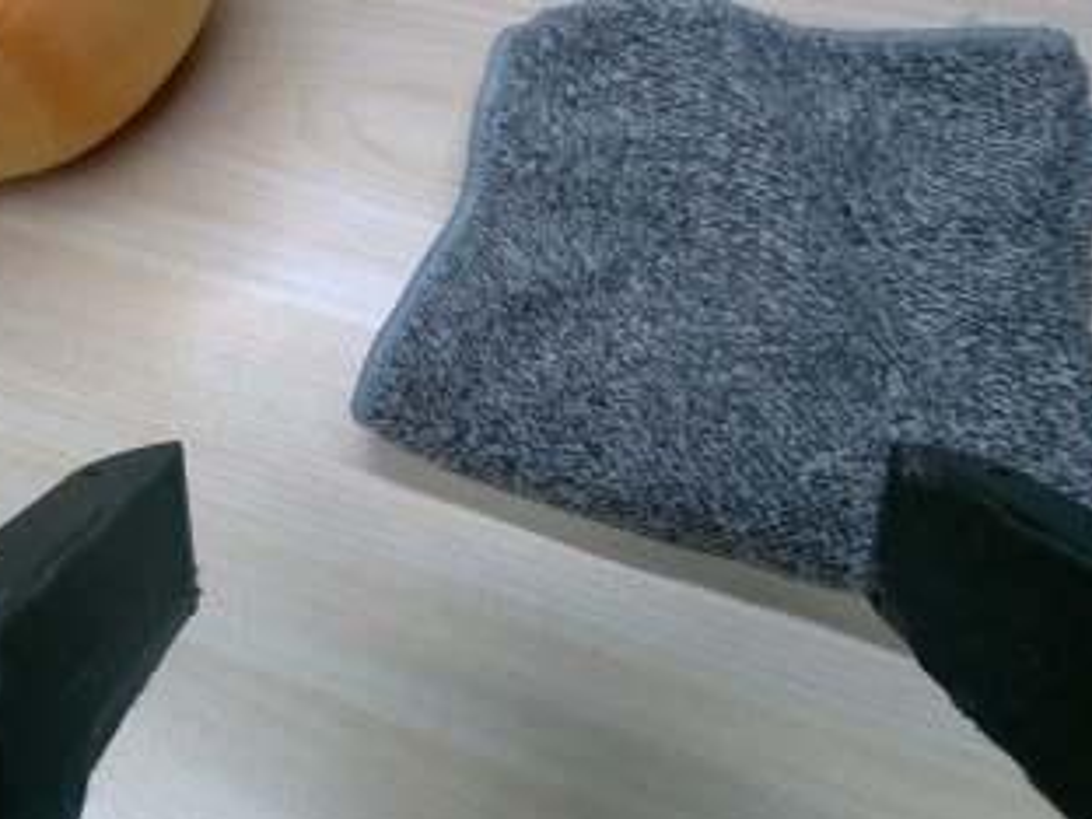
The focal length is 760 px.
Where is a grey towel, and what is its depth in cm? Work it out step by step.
Position in the image: (789, 264)
Edges: (420, 264), (1089, 322)
Size in the image = sqrt((1089 - 420)^2 + (322 - 264)^2) = 672 px
Real size ≈ 13.5 cm
Distance = focal length * real size / size in the image = 760 * 13.5 / 672 = 15.3 cm
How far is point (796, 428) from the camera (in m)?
0.146
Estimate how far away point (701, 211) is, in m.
0.174
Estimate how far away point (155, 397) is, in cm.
17.9
